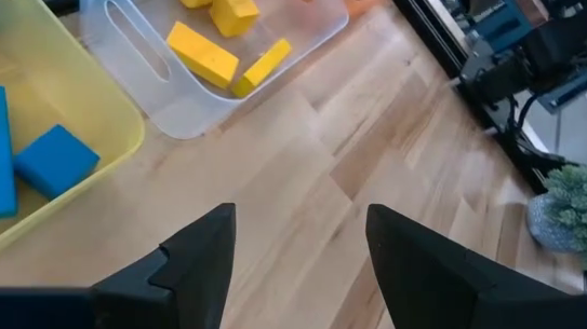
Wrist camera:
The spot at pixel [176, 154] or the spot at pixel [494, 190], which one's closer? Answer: The spot at pixel [176, 154]
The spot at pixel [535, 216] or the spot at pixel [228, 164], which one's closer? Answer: The spot at pixel [228, 164]
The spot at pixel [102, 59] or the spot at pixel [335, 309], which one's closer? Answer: The spot at pixel [102, 59]
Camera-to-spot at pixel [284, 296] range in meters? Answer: About 0.274 metres
